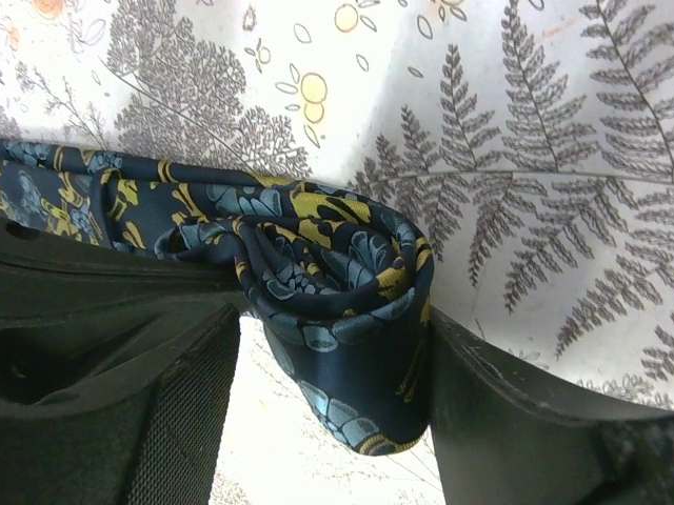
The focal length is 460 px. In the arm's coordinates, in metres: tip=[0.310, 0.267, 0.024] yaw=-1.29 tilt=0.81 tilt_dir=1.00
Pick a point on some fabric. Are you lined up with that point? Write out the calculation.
Fabric: at (328, 255)
Going straight down, the gripper lands at: (328, 313)
Gap right in the picture: about -0.001 m
Gap up in the picture: about 0.019 m
Picture right, in the arm's axes = (cos(yaw), sin(yaw)) = (cos(-1.29), sin(-1.29)) = (0.277, -0.961)
Picture up, in the arm's axes = (-sin(yaw), cos(yaw)) = (0.961, 0.277)
Move = gap right * picture right + gap up * picture up = -0.001 * (0.277, -0.961) + 0.019 * (0.961, 0.277) = (0.018, 0.006) m
Target = tip + move = (0.310, 0.267) + (0.018, 0.006) = (0.328, 0.273) m
Distance to move = sqrt(0.018^2 + 0.006^2) = 0.019 m
Lined up (within 0.02 m)? 0.019 < 0.02, so yes
